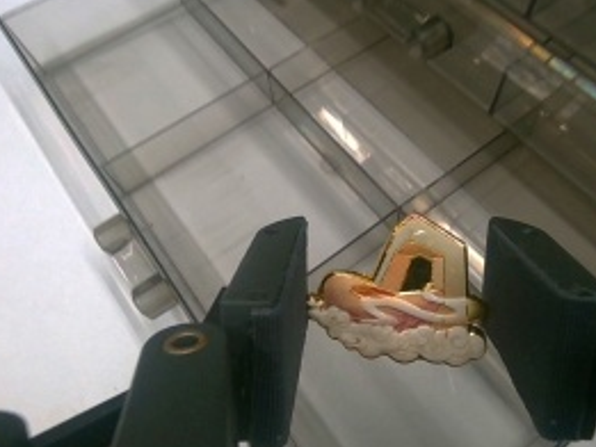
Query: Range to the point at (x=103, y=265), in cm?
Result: Somewhere near 17.0cm.
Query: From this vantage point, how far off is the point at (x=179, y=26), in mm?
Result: Estimated at 223mm.
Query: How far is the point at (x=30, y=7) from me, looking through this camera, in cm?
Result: I'd estimate 23.5cm.
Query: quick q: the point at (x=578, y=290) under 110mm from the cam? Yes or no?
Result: Yes.
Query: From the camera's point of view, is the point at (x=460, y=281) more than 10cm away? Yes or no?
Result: No.
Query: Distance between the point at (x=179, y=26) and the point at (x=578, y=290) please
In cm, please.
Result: Approximately 20.5cm.
